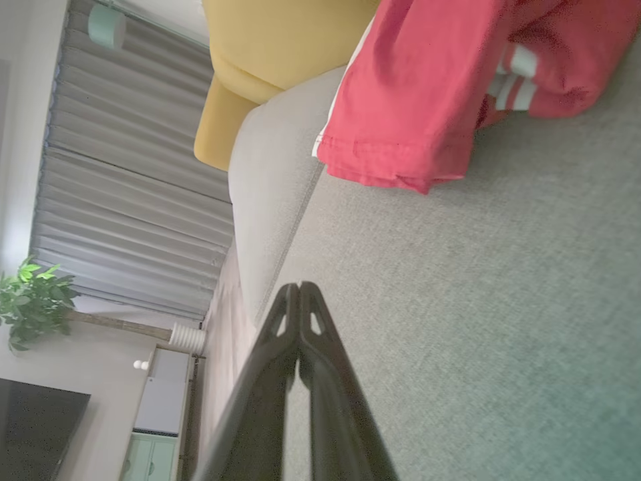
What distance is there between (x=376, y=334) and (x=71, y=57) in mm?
3931

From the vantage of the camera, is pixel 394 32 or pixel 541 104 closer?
pixel 541 104

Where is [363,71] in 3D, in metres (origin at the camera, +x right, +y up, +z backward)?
(0.025, 0.100, -0.206)

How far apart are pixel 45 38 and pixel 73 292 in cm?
226.8

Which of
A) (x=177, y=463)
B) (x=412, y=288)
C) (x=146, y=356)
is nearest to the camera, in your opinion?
(x=412, y=288)

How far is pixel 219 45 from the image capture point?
1.19 m

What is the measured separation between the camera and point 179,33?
3.05 metres

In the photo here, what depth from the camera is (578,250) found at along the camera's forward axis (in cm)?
12.4

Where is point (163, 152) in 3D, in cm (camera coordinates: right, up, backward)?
(-163.1, 91.2, -337.3)

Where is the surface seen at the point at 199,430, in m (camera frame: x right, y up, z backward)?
(-0.908, -1.436, -2.309)

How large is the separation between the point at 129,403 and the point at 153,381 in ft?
1.00

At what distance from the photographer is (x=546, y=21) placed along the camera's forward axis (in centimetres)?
13.9

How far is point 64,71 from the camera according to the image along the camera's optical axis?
2.90 meters

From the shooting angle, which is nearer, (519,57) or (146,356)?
(519,57)

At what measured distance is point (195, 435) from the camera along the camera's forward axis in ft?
7.80

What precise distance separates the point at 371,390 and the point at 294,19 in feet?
2.07

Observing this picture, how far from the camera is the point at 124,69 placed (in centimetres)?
304.4

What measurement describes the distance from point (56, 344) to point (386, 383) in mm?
3687

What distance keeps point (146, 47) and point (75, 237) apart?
2071 millimetres

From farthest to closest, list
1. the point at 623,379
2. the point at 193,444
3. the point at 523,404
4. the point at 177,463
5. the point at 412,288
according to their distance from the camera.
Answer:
the point at 193,444, the point at 177,463, the point at 412,288, the point at 523,404, the point at 623,379

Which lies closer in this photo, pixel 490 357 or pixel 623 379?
pixel 623 379

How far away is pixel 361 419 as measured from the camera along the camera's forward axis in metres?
0.06

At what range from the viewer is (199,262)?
3833 millimetres
